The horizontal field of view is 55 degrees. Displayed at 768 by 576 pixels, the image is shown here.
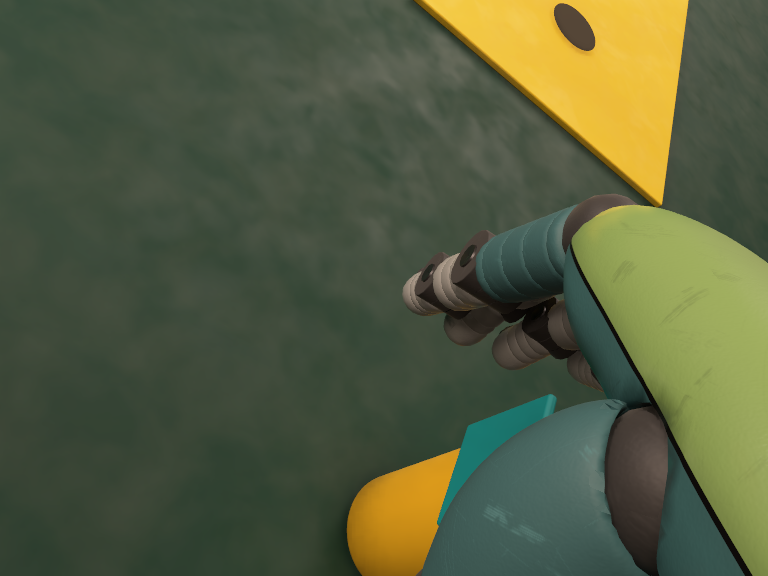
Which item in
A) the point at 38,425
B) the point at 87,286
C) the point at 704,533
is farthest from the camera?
the point at 87,286

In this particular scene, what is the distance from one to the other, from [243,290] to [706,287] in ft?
1.198

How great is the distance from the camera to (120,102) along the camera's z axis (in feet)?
1.471

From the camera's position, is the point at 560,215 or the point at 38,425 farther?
the point at 38,425

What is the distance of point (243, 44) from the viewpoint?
522 mm

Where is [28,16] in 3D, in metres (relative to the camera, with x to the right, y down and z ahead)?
(-0.211, -0.161, 0.437)

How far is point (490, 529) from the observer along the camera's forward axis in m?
0.102

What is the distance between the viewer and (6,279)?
0.372 m

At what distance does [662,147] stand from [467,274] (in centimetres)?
67.6

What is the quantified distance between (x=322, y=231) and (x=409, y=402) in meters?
0.128

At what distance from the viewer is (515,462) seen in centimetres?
10.2

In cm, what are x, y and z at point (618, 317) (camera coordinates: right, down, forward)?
(3.5, 0.4, 10.9)

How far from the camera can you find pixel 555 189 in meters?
0.658

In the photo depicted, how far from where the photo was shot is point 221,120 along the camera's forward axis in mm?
485

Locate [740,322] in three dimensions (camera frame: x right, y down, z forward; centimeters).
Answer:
(4.6, 0.4, 9.5)

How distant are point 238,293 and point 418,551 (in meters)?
0.182

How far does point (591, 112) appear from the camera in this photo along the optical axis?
2.387ft

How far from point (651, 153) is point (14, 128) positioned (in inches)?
23.63

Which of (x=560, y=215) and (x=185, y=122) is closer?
(x=560, y=215)

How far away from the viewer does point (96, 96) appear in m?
0.441

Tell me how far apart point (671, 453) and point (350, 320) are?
39.4 centimetres

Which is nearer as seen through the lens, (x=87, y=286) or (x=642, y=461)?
(x=642, y=461)

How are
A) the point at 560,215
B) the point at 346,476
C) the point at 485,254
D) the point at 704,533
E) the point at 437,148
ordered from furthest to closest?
the point at 437,148 → the point at 346,476 → the point at 485,254 → the point at 560,215 → the point at 704,533
